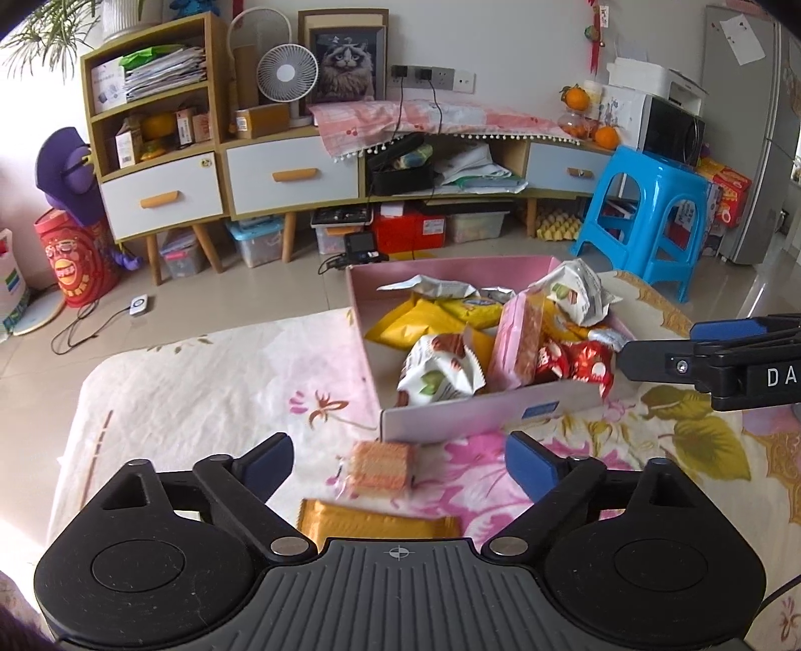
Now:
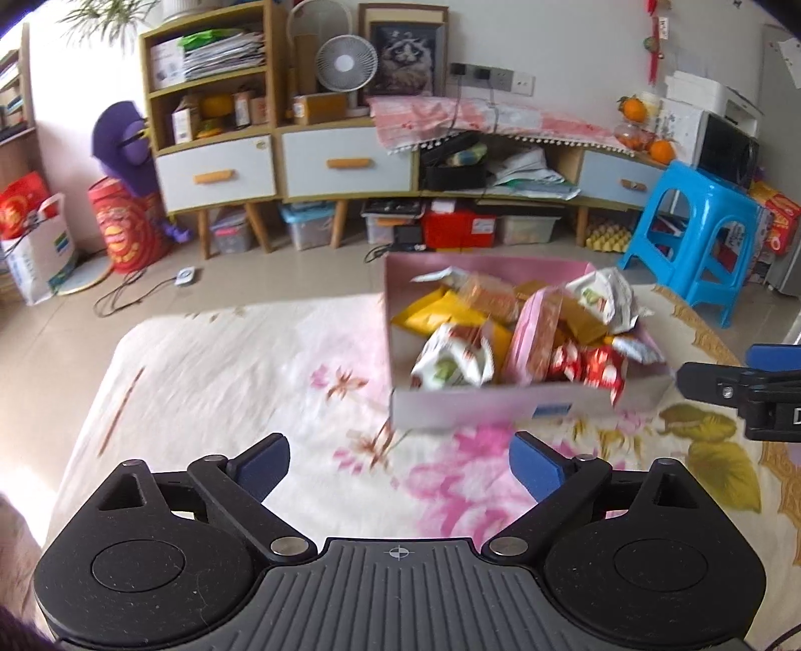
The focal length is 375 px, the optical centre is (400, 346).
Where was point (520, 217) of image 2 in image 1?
[470, 214]
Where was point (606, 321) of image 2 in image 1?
[581, 314]
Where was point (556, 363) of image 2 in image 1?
[542, 363]
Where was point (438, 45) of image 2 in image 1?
[378, 48]
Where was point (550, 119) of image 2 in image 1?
[494, 115]
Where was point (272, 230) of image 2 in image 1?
[221, 249]
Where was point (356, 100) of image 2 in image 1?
[299, 109]
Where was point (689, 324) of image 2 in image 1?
[655, 306]
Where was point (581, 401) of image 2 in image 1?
[567, 396]
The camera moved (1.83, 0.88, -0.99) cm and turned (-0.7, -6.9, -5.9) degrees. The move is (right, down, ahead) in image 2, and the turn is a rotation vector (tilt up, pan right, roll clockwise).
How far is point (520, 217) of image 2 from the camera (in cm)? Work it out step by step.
In image 1: (470, 214)
Lens distortion: too large to triangulate
Depth by eye: about 114.9 cm
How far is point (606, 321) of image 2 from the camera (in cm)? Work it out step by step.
In image 1: (581, 314)
Lens distortion: too large to triangulate
Depth by eye: about 30.5 cm
